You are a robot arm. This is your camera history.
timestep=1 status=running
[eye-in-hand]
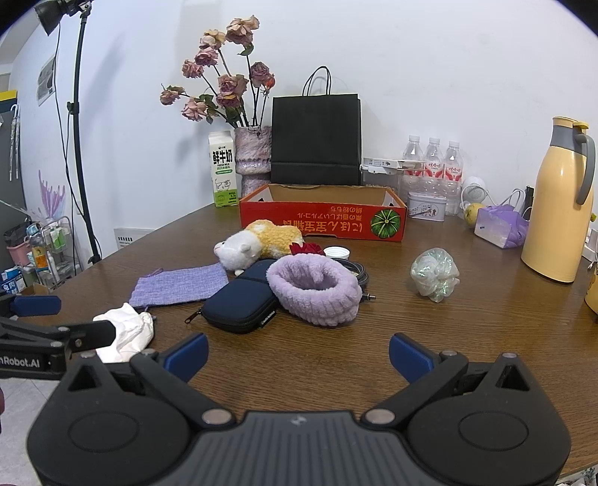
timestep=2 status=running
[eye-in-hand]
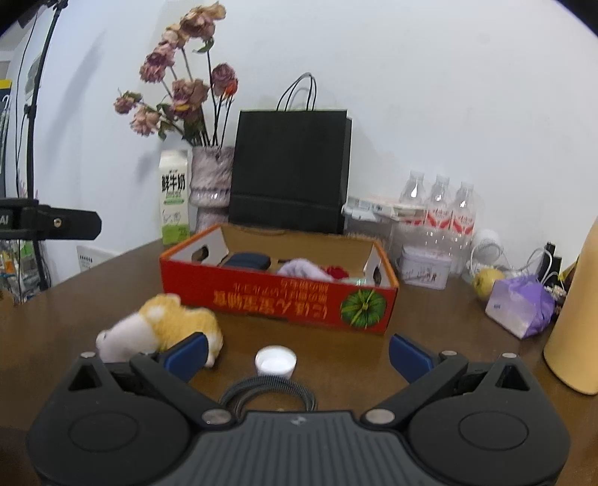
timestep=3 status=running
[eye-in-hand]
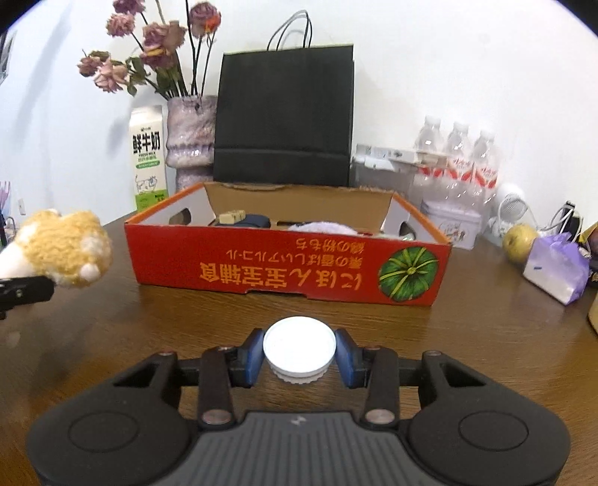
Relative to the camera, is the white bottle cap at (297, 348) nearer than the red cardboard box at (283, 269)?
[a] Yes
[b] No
a
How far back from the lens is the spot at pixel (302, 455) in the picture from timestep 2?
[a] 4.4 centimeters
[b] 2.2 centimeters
a
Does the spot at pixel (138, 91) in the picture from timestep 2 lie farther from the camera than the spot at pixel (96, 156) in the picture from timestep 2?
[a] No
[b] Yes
a
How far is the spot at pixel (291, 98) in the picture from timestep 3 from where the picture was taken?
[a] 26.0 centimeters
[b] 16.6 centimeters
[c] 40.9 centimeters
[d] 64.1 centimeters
c
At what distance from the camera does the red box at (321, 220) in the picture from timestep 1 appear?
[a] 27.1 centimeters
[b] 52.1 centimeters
b
